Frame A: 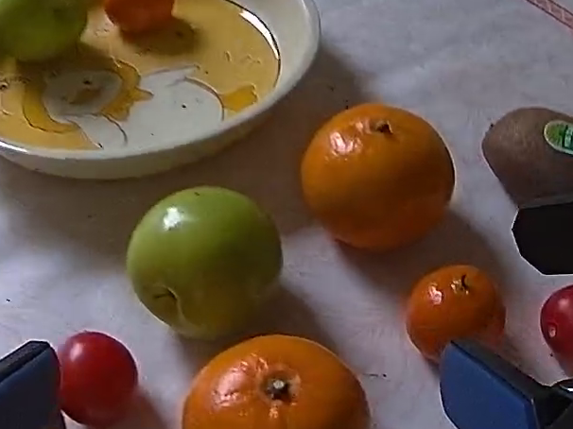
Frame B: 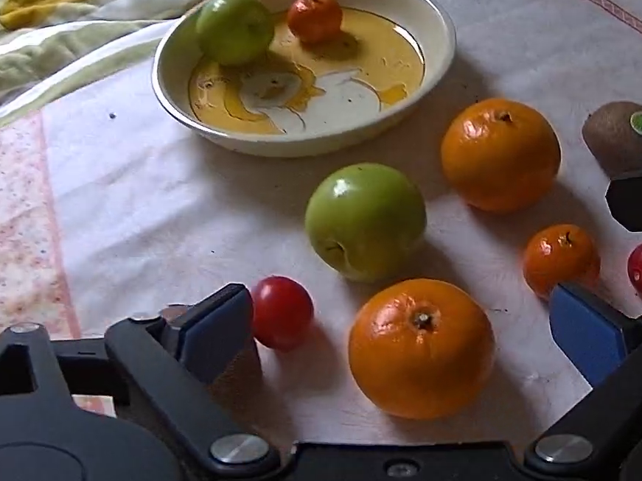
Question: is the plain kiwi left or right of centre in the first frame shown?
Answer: right

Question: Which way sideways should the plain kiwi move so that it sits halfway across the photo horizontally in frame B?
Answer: left

